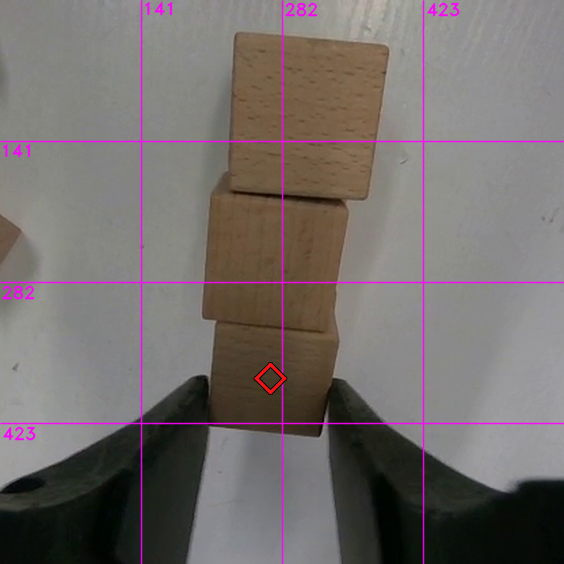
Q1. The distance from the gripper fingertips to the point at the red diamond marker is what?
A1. around 19 mm

